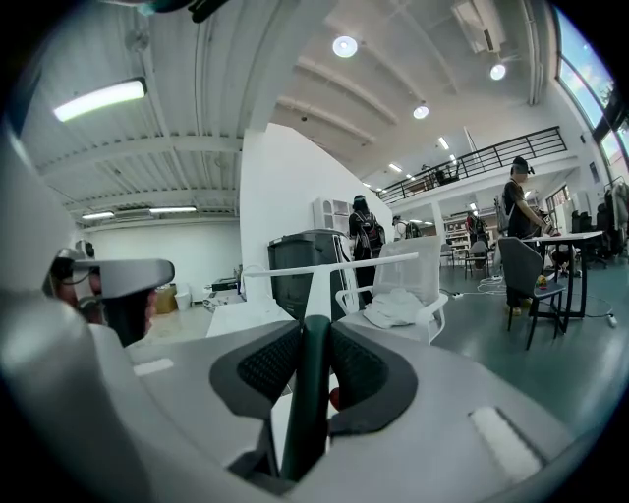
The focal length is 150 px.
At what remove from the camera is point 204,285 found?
11.883ft

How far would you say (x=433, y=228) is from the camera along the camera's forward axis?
16.595ft

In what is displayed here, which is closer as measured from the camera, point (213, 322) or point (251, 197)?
point (213, 322)

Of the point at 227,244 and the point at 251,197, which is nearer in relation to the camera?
the point at 251,197

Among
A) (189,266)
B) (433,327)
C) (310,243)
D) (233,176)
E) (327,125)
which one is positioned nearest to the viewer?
(433,327)

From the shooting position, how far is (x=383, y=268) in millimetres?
966

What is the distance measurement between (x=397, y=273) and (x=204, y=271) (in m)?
4.680

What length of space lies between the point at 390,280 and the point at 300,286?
64.7 cm

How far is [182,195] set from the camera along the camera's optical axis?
2490mm

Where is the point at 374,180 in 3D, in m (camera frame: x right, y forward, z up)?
(2.785, 6.497, 3.276)

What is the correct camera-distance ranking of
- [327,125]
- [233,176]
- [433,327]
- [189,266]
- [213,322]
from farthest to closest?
[327,125] > [189,266] > [233,176] > [213,322] > [433,327]

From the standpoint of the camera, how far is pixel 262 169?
1.415 m

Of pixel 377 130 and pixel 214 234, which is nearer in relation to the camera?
pixel 214 234

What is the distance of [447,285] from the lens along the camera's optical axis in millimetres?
2261

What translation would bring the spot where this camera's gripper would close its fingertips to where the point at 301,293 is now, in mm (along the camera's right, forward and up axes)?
(-113, 995, -290)

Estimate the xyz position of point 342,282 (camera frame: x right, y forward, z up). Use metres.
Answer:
(0.218, 1.233, -0.290)

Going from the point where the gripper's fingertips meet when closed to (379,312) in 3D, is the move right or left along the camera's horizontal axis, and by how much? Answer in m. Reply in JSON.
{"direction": "right", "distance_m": 0.341}

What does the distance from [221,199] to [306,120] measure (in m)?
4.120

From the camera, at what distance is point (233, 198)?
3.114m

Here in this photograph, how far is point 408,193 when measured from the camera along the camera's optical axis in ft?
17.331

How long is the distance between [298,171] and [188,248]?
12.151 feet

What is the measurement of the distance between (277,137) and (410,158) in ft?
17.219

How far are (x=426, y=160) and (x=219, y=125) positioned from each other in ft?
21.781

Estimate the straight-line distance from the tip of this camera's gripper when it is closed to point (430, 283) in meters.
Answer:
0.820

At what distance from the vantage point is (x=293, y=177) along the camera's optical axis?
251.6cm

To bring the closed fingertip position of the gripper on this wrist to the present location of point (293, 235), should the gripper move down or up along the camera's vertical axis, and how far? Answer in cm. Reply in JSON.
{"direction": "up", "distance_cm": 15.3}

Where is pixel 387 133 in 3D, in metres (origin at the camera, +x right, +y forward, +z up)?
(2.967, 4.943, 4.840)
